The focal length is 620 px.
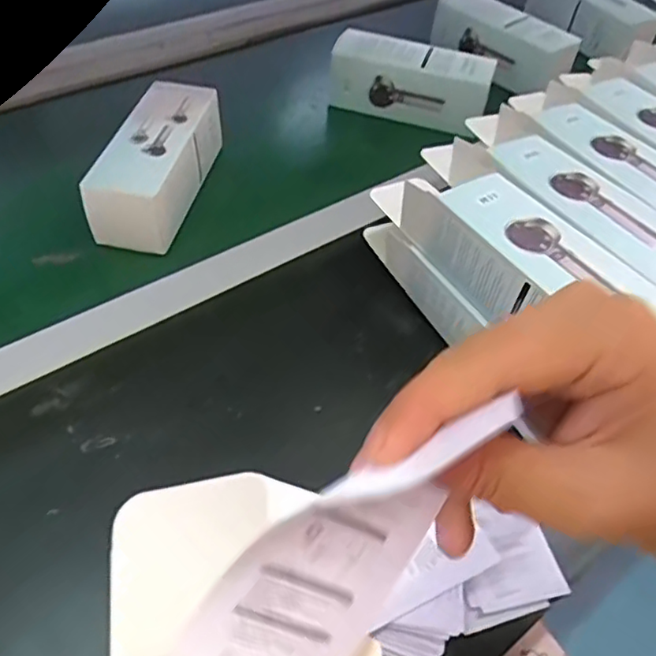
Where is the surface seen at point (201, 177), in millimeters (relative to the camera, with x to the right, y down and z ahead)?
(-113, -135, 559)

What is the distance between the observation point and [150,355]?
16.86 inches

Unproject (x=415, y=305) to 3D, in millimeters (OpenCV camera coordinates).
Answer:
(67, -17, 477)

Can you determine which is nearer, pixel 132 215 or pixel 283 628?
pixel 283 628

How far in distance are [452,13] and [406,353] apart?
0.449 metres

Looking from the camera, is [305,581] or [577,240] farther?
[577,240]

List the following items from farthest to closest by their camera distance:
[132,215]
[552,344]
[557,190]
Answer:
[132,215] > [557,190] > [552,344]

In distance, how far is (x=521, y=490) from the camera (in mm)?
167

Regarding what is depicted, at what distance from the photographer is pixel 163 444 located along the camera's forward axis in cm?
39.5

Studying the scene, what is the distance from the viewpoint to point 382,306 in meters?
0.479

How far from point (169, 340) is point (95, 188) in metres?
0.133

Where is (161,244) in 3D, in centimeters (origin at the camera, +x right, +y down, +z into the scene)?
(-13.3, -6.7, 49.9)

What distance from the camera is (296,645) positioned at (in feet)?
0.575

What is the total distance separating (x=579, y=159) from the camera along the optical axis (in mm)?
420

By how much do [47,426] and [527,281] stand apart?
0.305 meters

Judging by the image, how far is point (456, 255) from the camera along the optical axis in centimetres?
39.1

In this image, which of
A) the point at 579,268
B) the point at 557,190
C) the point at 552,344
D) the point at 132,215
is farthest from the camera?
the point at 132,215

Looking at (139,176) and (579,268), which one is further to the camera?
(139,176)

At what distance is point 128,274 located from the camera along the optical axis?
509mm

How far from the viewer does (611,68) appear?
0.516 meters

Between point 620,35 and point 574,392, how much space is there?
2.347 ft

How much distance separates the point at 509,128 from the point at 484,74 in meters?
0.173

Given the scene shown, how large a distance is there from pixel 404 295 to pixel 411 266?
0.038m
